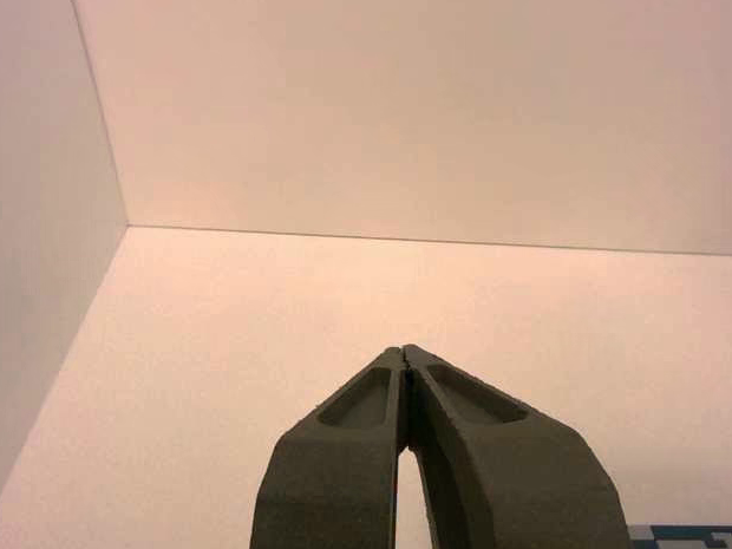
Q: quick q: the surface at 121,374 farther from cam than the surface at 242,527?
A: Yes
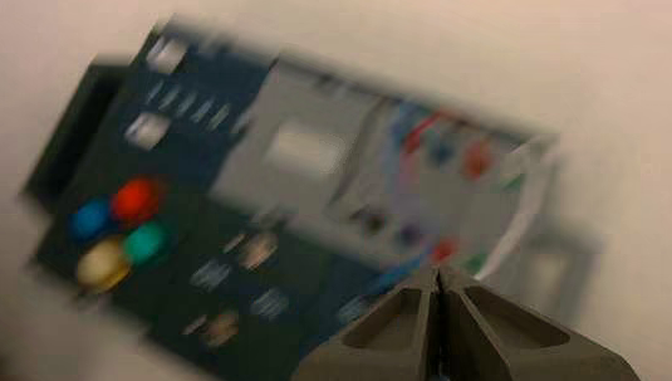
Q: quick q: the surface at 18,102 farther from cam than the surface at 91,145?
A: Yes
